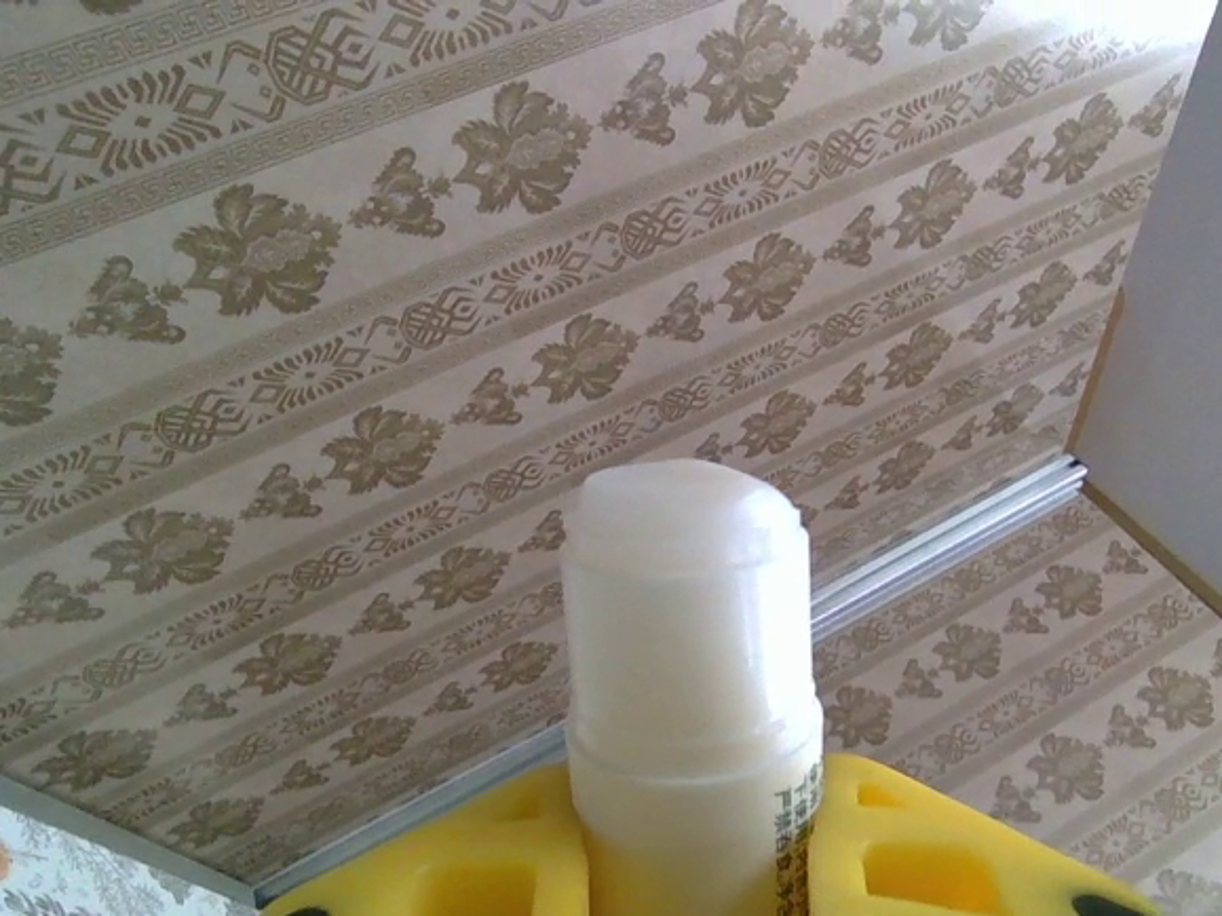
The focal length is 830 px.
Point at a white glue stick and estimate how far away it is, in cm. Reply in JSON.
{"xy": [686, 581], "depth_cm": 6.9}
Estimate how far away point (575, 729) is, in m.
0.078
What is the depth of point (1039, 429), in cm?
88.5
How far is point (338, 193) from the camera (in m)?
0.392
